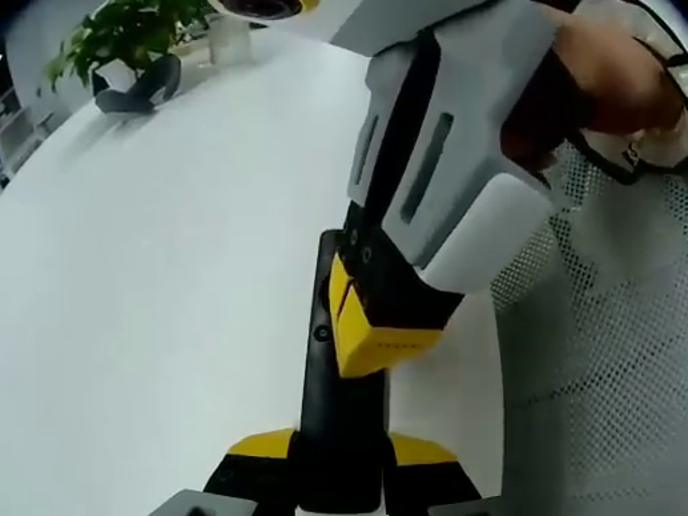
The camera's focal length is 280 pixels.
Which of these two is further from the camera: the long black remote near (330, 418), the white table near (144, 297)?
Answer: the white table
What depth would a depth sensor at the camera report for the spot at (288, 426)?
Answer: 11.6 centimetres
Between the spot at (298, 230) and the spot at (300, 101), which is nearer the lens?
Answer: the spot at (298, 230)
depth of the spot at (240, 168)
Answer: 23.0 centimetres
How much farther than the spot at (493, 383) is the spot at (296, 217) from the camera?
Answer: 6.5 centimetres
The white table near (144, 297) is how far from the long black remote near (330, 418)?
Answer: 14.5 centimetres
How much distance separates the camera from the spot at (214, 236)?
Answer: 18.3 centimetres
